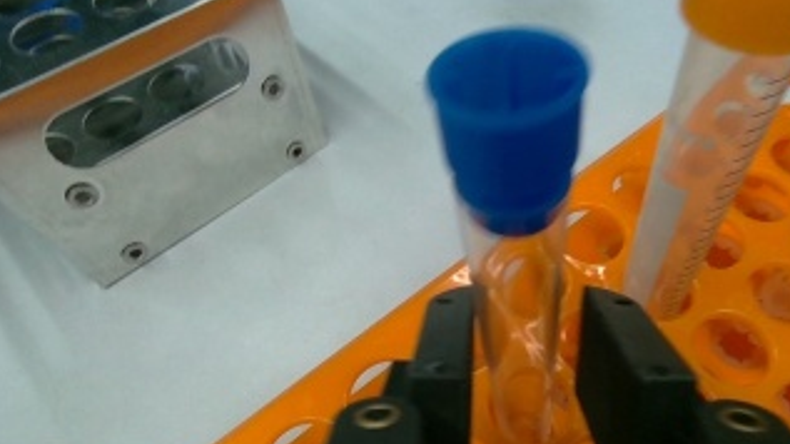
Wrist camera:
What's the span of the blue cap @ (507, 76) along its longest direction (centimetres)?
1.9 cm.
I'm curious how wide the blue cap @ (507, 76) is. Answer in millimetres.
That'd be about 13 mm.
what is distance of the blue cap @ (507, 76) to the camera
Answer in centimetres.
Estimated at 5.2 cm.
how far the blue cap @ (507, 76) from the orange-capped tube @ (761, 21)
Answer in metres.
They're about 0.038 m apart.
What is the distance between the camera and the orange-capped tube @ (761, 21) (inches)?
Depth: 2.6 in.
